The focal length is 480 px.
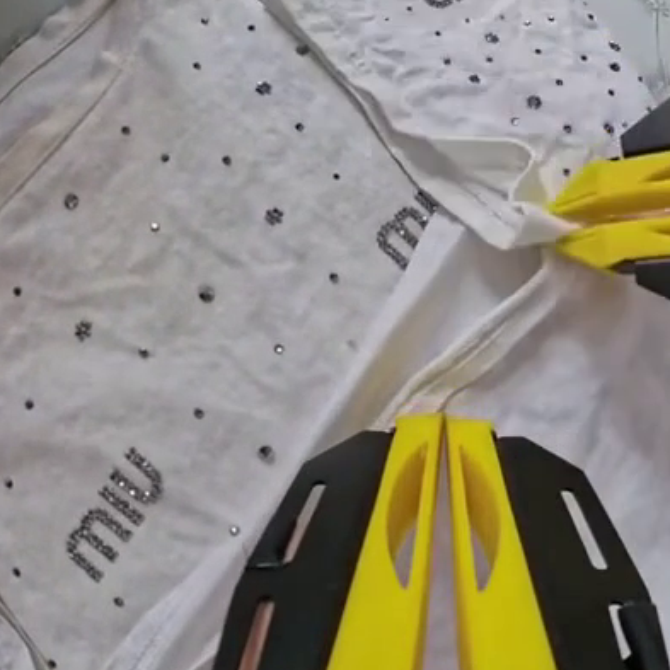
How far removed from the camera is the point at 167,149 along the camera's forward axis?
186mm

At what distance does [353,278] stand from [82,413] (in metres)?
0.110

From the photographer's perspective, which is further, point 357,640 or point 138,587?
point 138,587

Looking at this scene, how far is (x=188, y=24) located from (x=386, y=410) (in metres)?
0.193

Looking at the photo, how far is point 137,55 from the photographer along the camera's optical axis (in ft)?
0.630

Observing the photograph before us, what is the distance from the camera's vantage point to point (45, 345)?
16.5cm

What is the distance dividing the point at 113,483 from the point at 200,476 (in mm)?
32

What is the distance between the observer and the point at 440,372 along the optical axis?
177mm

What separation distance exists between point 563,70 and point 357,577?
261mm

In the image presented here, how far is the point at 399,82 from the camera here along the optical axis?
20.5 cm

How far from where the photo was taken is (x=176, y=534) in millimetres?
157

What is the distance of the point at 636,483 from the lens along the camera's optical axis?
186 millimetres

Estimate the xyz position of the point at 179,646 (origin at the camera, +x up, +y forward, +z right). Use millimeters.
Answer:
(-104, 144, -60)

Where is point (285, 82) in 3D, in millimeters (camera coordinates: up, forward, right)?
(109, 199, -25)

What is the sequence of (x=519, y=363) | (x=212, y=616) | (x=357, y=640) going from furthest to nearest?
(x=519, y=363) → (x=212, y=616) → (x=357, y=640)

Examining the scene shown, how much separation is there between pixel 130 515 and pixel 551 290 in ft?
0.611

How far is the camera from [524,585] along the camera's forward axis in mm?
67

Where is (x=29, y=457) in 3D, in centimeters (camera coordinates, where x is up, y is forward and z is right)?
(-3.8, 15.5, -11.2)

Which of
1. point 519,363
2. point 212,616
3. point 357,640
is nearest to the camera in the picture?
point 357,640

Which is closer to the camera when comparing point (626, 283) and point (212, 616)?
point (212, 616)

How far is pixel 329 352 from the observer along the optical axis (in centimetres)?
17.9

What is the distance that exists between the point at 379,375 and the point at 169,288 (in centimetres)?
8.3

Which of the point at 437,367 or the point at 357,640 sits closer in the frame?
the point at 357,640
